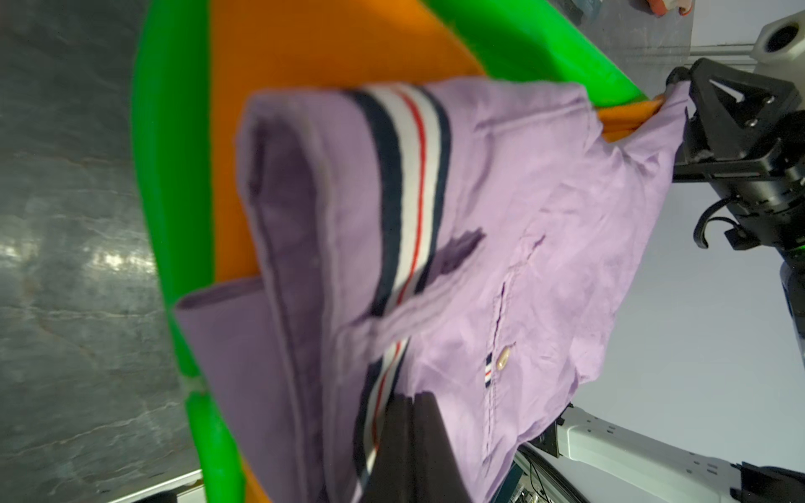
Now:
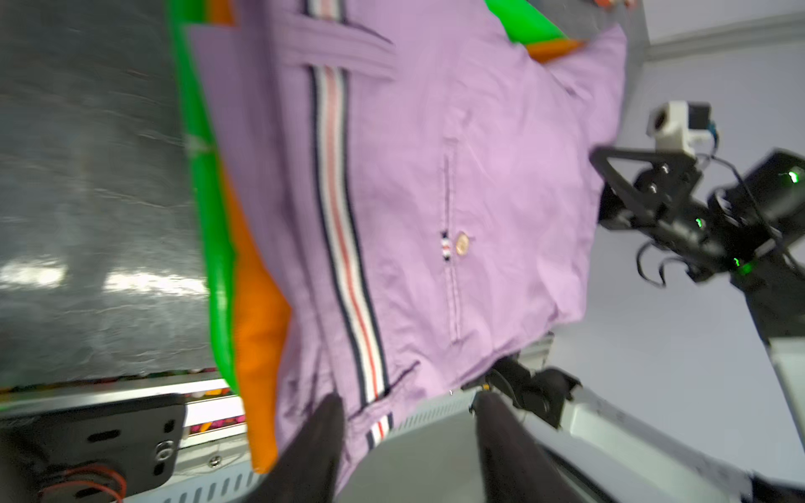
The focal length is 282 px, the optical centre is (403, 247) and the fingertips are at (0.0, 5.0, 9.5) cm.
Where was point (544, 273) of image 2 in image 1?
[574, 353]
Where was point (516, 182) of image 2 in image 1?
[565, 271]
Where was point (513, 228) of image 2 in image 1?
[553, 320]
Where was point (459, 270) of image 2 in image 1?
[497, 387]
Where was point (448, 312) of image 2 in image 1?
[482, 439]
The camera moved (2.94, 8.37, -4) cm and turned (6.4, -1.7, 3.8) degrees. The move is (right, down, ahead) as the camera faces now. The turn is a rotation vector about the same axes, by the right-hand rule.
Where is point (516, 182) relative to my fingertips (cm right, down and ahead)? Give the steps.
Same point in image 1: (565, 271)
Lens distortion: small
Without the rotation = (565, 271) rotated by (-6.4, 1.7, -3.8) degrees = (581, 292)
Disparity in y = 292 - 182 = 110 px
Pixels from centre = 292 - 247 = 45 px
Depth = (focal length * move down - pixels from centre * move ahead) / disparity = (282 * 8.37 - 45 * (-4)) / 110 = (2360.34 - (-180)) / 110 = 2540.34 / 110 = 23.1 cm
Right of the camera ~ 9.2 cm
Down from the camera ~ -5.0 cm
Offset = (right, down, depth) - fingertips = (9.2, -5.0, 23.1) - (0.0, 5.0, 9.5) = (9.2, -10.0, 13.6) cm
If I closed now, would that point be between the fingertips? no
